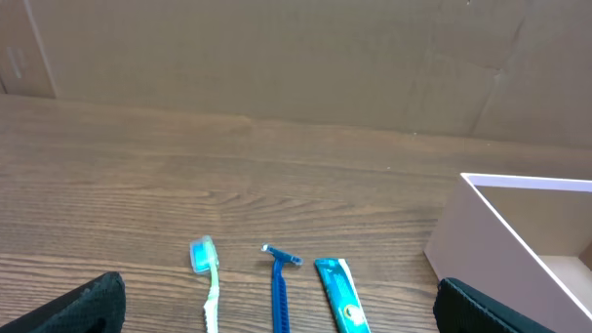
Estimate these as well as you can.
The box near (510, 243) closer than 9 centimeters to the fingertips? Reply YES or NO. NO
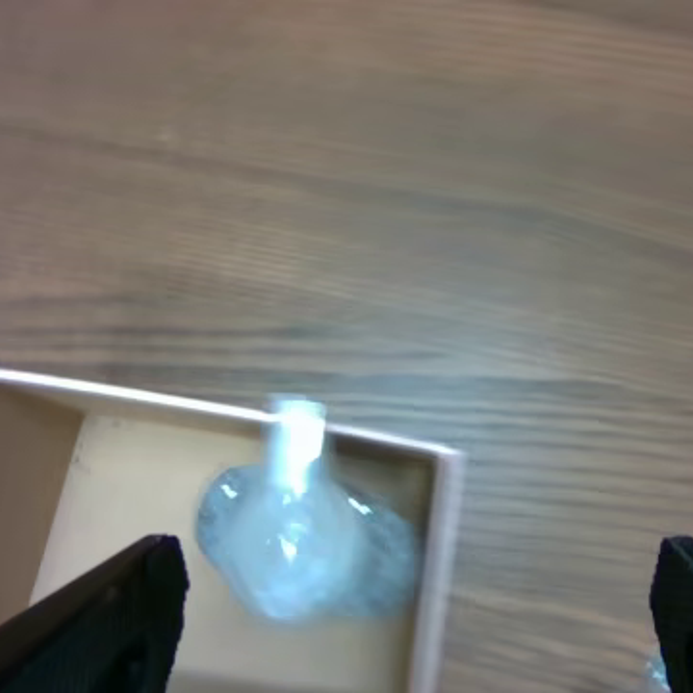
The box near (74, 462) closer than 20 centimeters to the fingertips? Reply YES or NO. NO
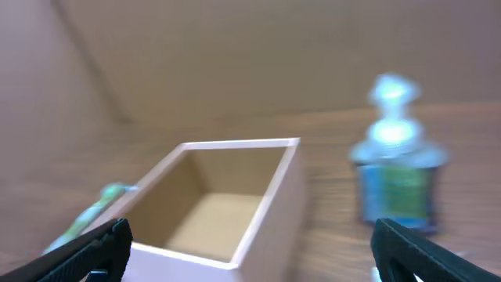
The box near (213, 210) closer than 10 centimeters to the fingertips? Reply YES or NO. NO
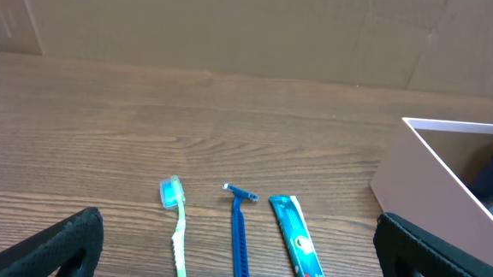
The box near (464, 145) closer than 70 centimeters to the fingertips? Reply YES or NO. YES
